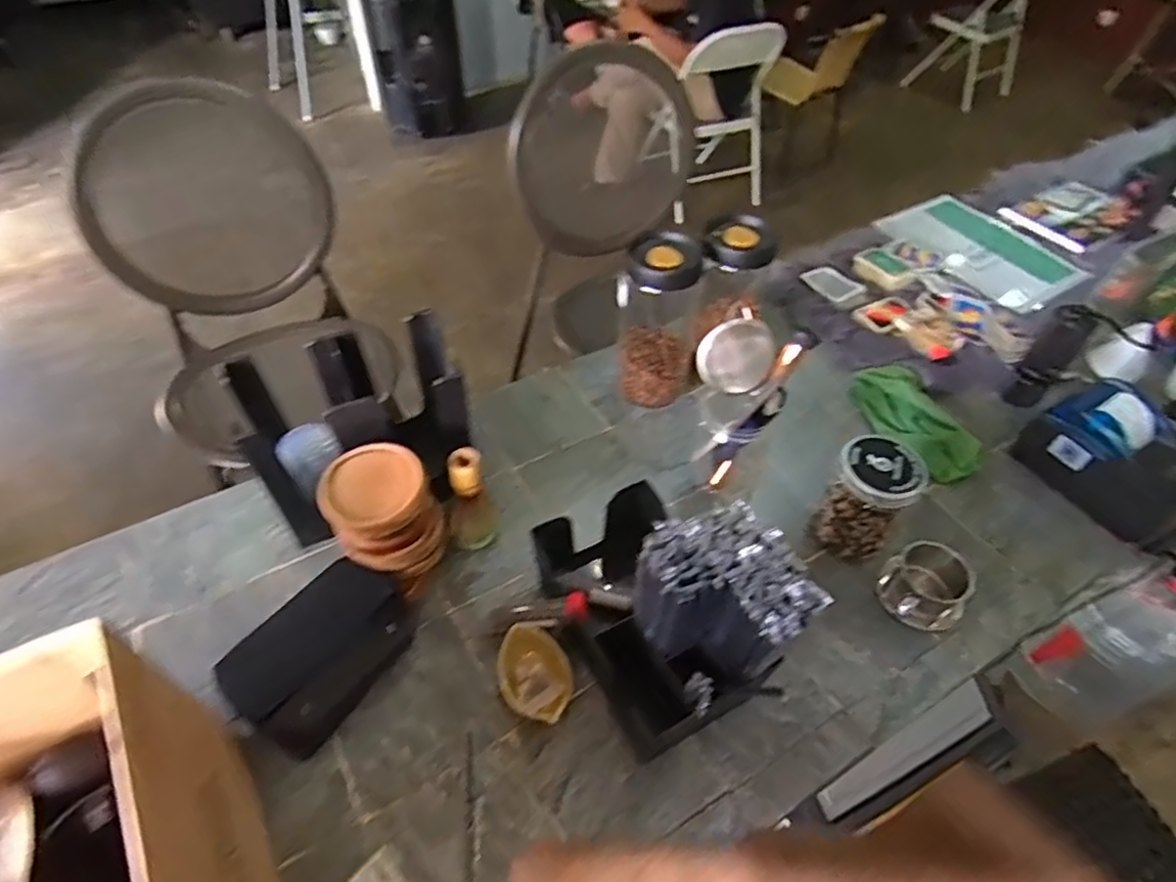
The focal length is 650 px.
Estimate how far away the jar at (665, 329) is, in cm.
87.0
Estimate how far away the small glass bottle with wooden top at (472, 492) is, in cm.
73.9
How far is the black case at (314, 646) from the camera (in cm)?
65.3
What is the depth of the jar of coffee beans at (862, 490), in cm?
73.8
